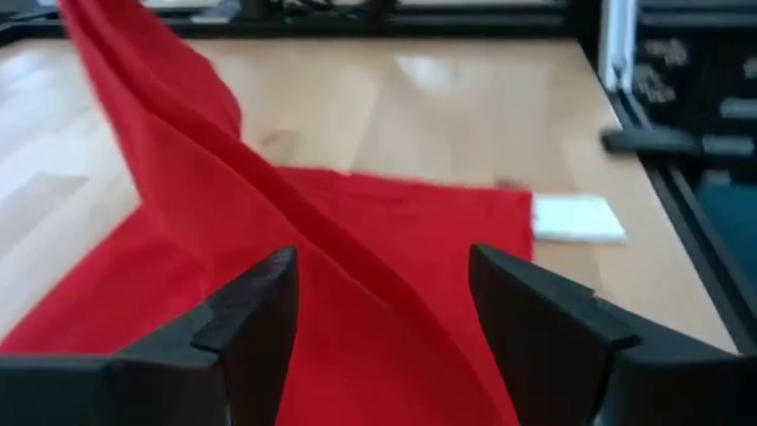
The small white tag — how far ahead of the fingertips along the approach axis? (in inches)
=> 5 inches.
Tell me the sideways offset of the small white tag relative to the end effector. (in inches)
=> 5 inches right.
